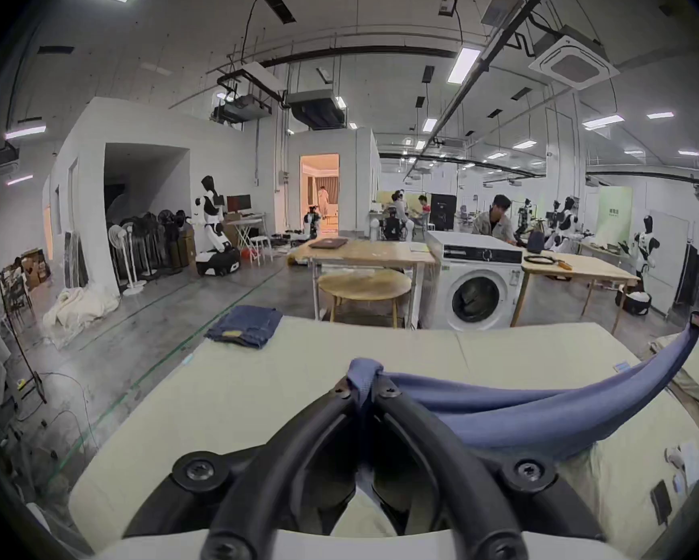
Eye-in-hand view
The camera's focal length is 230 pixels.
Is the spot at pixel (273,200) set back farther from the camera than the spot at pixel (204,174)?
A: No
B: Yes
B: Yes
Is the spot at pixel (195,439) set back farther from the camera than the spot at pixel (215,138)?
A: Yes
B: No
B: No
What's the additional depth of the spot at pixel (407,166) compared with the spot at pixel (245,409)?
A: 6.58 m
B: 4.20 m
A: 6.58 m
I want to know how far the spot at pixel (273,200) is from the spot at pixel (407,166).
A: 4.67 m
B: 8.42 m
A: 4.67 m
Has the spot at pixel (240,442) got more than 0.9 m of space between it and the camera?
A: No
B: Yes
A: No
